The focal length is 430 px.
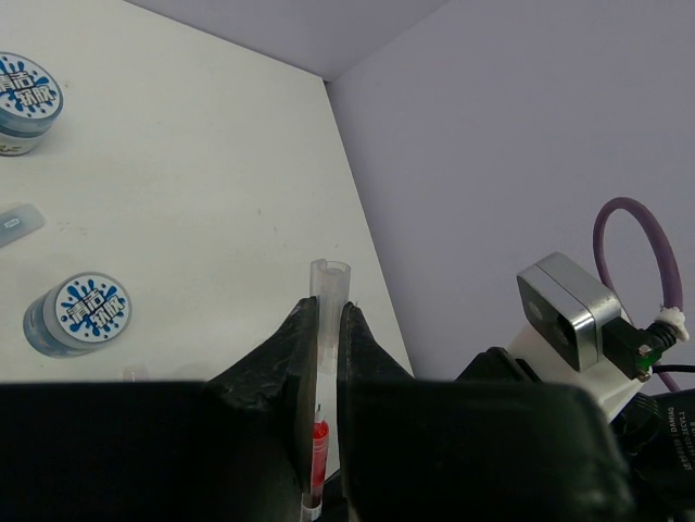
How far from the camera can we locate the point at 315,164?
793 millimetres

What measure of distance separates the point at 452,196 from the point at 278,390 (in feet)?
2.589

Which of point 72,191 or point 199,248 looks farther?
point 199,248

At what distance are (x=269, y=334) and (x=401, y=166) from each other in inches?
18.05

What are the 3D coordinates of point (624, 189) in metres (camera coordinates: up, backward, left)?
(0.118, -0.662, -0.435)

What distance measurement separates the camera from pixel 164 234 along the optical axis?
50.8cm

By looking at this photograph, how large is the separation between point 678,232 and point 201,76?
747 mm

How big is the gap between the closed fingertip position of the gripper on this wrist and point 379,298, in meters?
0.693

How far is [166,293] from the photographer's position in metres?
0.490

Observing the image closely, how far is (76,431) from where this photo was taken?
0.032m

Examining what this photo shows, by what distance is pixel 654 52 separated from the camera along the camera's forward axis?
62.3 centimetres

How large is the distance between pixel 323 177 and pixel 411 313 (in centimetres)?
33.3

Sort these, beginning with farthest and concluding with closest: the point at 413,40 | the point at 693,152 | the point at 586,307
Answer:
the point at 413,40
the point at 693,152
the point at 586,307

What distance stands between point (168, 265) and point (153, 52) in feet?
0.983

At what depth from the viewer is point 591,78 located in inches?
26.38

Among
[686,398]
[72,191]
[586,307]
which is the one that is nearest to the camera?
[586,307]

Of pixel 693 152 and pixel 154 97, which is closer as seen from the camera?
pixel 154 97

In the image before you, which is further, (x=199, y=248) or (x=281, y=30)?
(x=281, y=30)

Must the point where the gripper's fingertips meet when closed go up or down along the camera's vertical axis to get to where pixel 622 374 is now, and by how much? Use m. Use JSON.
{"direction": "down", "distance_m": 0.032}

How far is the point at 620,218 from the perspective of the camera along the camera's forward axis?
0.658 m

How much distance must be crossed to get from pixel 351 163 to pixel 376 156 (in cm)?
6.3

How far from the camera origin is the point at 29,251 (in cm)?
39.3

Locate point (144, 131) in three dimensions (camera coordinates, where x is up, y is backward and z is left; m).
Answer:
(0.166, -0.527, 0.252)

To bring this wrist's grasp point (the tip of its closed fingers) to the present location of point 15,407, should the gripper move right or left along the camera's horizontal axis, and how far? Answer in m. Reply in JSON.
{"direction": "left", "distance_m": 0.020}

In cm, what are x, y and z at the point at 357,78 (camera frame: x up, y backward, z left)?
(39.3, -89.9, -2.2)

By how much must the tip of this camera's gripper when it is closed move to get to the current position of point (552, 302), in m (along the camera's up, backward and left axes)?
(0.000, -0.031, -0.093)

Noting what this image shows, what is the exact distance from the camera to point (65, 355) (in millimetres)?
382
